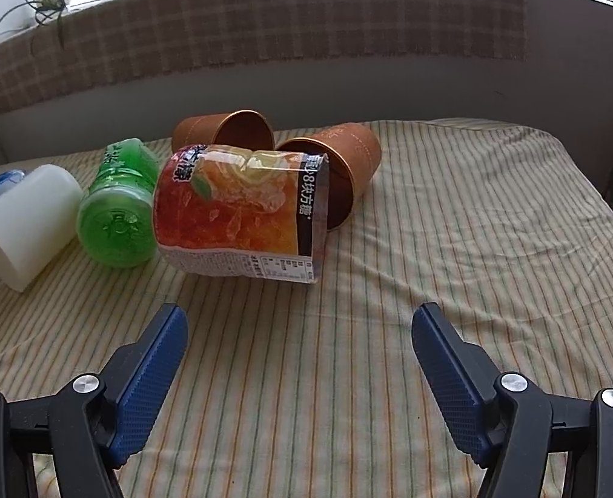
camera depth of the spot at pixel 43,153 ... 53.8 centimeters.
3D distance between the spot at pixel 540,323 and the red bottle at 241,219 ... 18.5 centimeters.
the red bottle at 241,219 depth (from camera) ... 19.3 centimeters.
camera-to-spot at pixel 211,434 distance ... 16.5 centimeters.
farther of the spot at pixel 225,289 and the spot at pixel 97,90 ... The spot at pixel 97,90.
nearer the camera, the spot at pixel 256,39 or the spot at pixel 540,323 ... The spot at pixel 540,323.
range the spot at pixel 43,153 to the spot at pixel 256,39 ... 44.0 centimeters.
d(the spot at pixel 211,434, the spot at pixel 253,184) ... 13.1 centimeters.
